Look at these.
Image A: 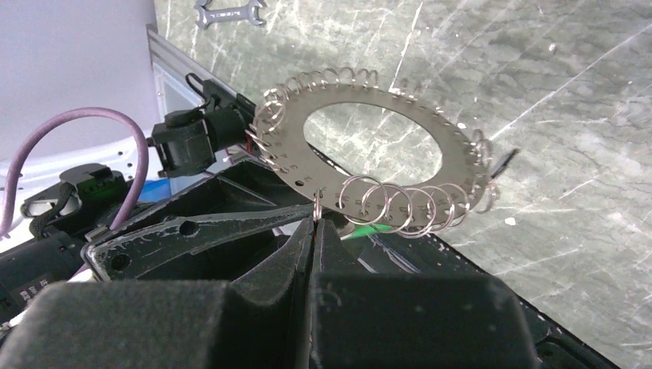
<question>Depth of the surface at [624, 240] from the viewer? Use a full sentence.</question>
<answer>The surface at [624, 240] is at a depth of 27.2 centimetres.</answer>
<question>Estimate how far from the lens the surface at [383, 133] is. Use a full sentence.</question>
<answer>From the viewpoint of this photo, the surface at [383, 133] is 38.6 centimetres away.</answer>
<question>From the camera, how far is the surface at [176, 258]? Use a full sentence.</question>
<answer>The distance from the camera to the surface at [176, 258] is 18.4 centimetres.</answer>
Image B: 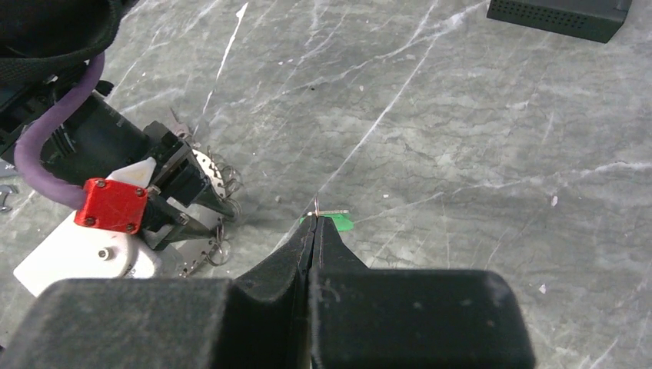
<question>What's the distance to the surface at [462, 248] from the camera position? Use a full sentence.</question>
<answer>The scene depth at the surface at [462, 248] is 26.2 centimetres.</answer>
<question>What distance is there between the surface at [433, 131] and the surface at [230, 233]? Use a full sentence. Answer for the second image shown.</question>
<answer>The surface at [433, 131] and the surface at [230, 233] are 20.7 centimetres apart.</answer>
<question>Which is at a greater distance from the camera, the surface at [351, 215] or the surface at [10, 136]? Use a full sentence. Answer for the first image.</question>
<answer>Comparing the surface at [351, 215] with the surface at [10, 136], the object at greater depth is the surface at [10, 136].</answer>
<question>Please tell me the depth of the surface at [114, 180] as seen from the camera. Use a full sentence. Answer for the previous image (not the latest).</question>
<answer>The surface at [114, 180] appears at a camera distance of 27.8 centimetres.</answer>
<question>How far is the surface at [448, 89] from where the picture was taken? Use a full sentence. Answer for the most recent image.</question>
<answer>Along the camera's viewing axis, the surface at [448, 89] is 29.8 centimetres out.</answer>
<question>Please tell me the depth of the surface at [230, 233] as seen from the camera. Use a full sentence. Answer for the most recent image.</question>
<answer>From where the picture was taken, the surface at [230, 233] is about 31.2 centimetres away.</answer>
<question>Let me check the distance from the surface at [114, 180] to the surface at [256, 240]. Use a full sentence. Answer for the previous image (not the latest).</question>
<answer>Measured in 3D, the distance from the surface at [114, 180] to the surface at [256, 240] is 14.9 centimetres.</answer>
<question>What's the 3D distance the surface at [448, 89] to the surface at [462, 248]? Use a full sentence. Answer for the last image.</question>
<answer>distance from the surface at [448, 89] to the surface at [462, 248] is roughly 14.0 centimetres</answer>
